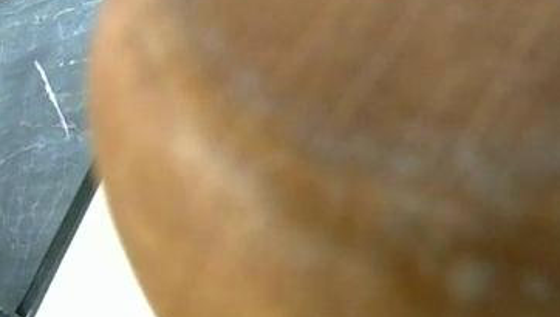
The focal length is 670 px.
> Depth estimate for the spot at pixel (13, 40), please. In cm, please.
Approximately 40.5 centimetres
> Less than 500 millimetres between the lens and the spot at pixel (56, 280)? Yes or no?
Yes
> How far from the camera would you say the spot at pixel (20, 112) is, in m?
Approximately 0.367 metres
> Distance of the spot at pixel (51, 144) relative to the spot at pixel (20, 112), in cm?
Approximately 3.8 centimetres
